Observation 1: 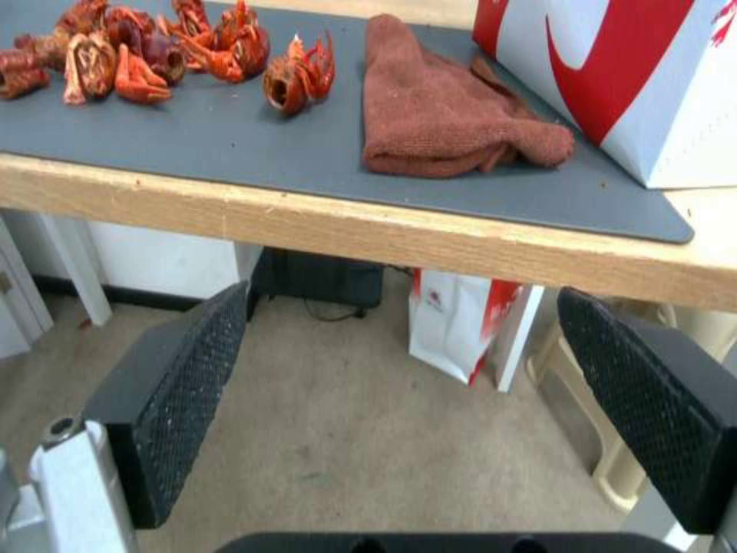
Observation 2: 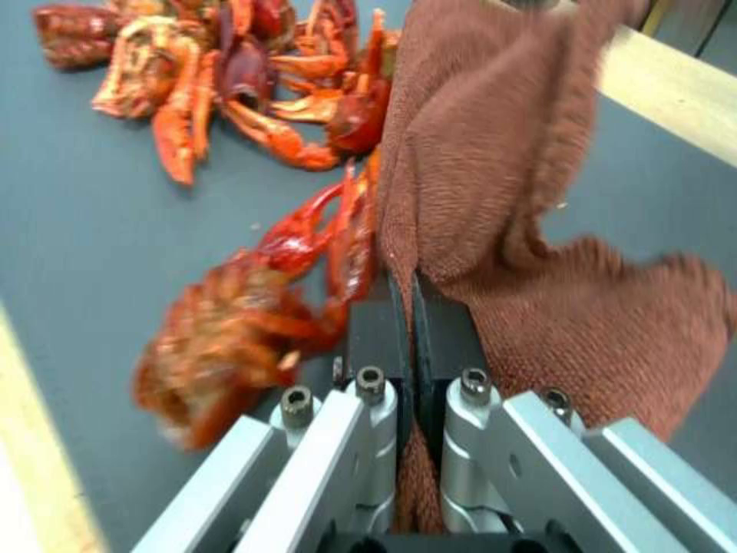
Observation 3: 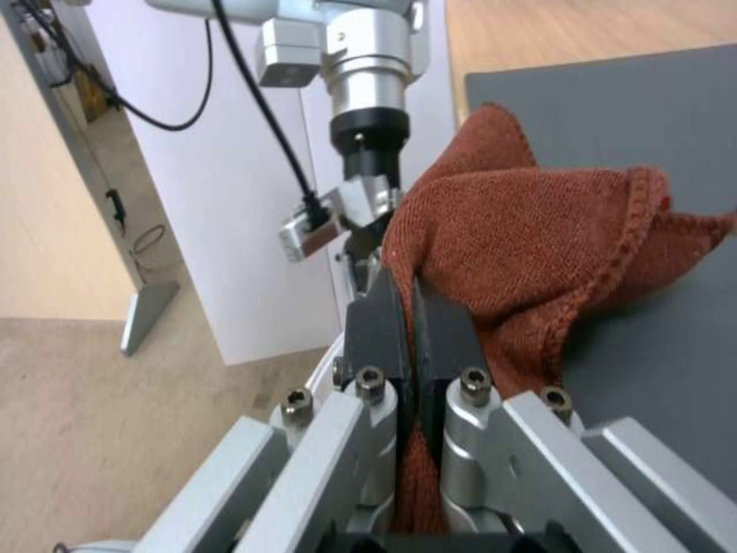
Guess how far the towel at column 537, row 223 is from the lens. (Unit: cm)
Approx. 13.4 cm.
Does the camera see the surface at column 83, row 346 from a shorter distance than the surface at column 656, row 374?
No.
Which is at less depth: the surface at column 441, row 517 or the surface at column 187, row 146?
The surface at column 441, row 517.
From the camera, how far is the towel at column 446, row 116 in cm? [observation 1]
Approx. 23.0 cm.
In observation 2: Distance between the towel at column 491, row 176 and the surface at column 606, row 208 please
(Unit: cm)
Approx. 10.6 cm.
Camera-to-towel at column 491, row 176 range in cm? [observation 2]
Approx. 13.2 cm.
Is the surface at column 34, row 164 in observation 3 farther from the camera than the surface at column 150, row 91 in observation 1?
Yes.
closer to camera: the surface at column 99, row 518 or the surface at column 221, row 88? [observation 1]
The surface at column 99, row 518.
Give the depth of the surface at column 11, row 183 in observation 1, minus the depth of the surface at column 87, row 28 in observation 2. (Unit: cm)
2.9 cm.
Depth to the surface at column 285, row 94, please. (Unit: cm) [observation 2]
Approx. 19.4 cm.
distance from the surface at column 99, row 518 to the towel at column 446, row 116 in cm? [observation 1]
Approx. 21.9 cm.
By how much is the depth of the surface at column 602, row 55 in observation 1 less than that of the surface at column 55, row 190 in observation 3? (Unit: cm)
107.9 cm.
